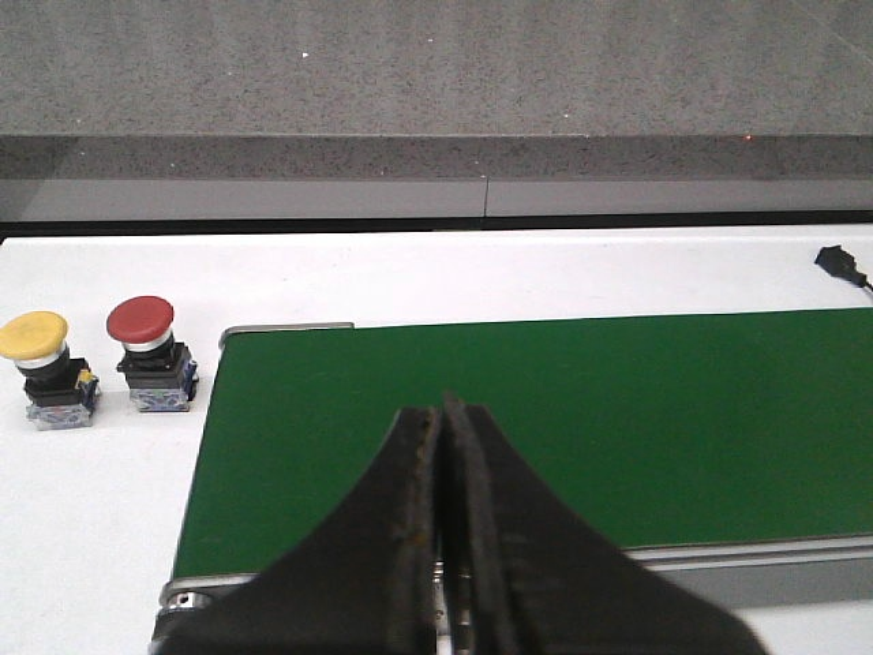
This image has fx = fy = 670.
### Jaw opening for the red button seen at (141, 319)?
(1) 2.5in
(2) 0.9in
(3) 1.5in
3

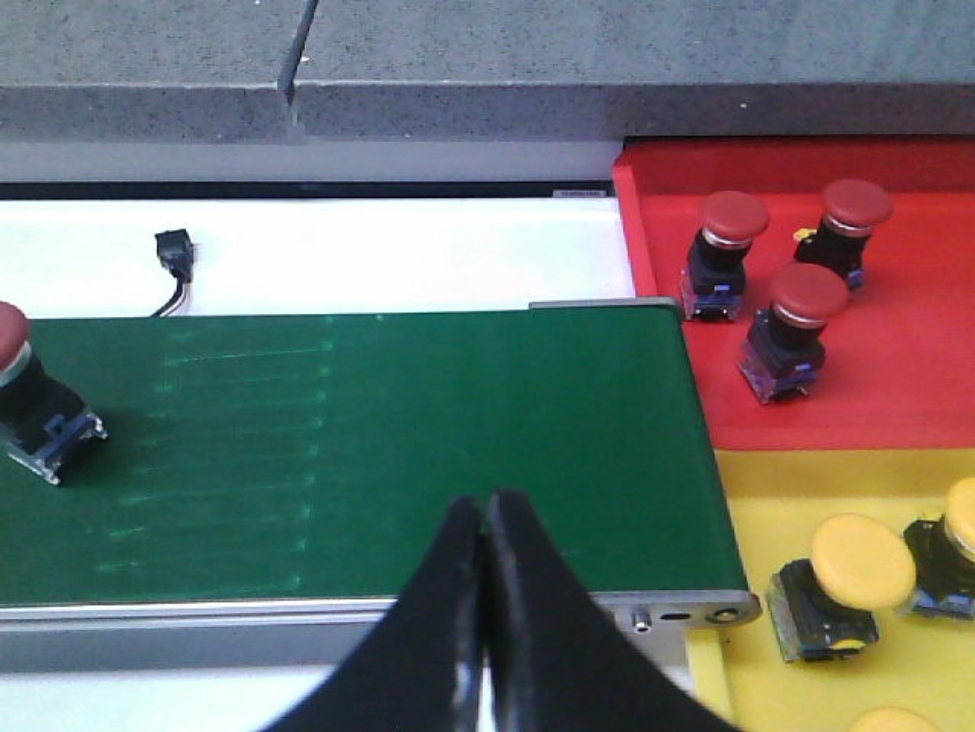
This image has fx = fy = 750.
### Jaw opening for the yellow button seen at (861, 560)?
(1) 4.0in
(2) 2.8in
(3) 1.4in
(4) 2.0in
3

